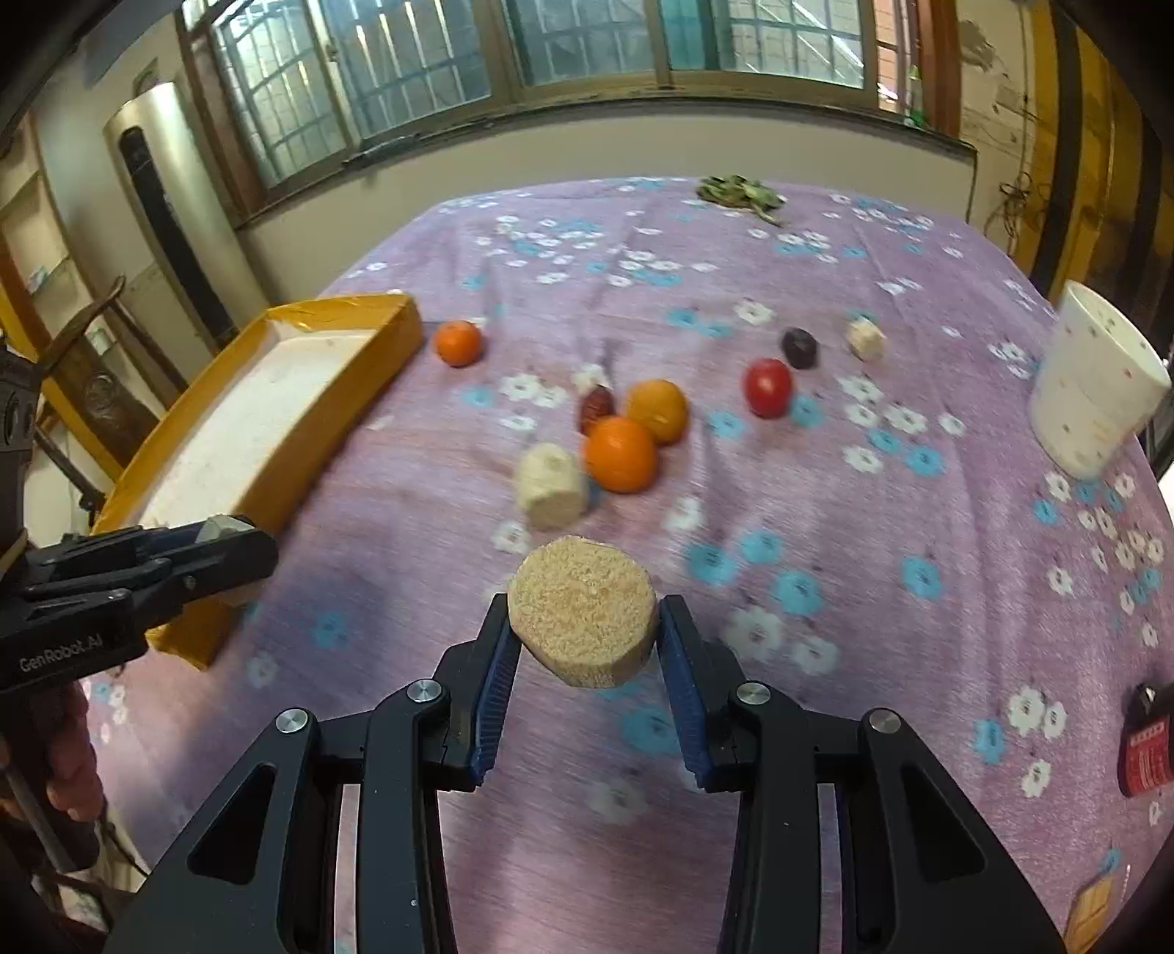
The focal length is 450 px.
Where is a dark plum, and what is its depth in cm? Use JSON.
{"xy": [800, 346], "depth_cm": 24.1}
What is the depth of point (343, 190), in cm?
120.2
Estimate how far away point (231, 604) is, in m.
0.131
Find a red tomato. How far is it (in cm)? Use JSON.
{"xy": [768, 386], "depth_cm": 21.5}
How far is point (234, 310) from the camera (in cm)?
134.4
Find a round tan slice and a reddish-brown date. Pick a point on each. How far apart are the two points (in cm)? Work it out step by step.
Round tan slice: pixel (582, 609), depth ≈ 10.2 cm
Reddish-brown date: pixel (596, 405), depth ≈ 23.5 cm
Offset across the image ≈ 7.3 cm
Depth offset = 23.5 − 10.2 = 13.3 cm
Total distance = √(offset across the image² + depth offset²) = √(7.3² + 13.3²) = 15.2 cm
